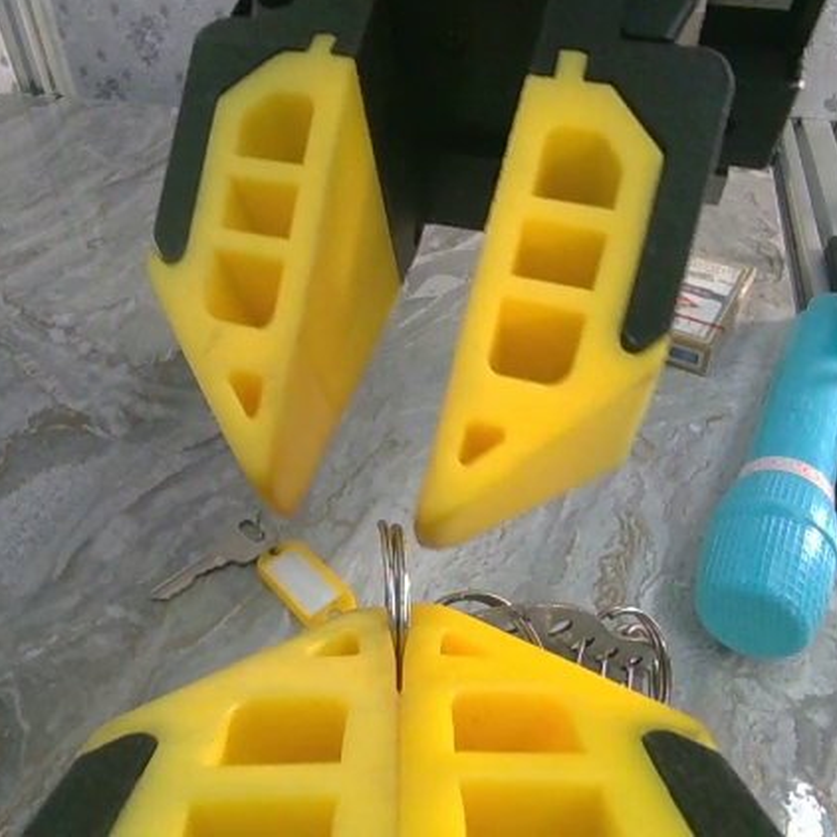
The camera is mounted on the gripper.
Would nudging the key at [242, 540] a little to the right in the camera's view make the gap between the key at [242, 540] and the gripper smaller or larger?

Smaller.

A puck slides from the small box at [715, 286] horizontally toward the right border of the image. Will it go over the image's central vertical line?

No.

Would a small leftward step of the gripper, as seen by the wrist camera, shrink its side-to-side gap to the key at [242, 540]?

Yes.

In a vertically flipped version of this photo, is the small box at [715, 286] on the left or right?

Right.

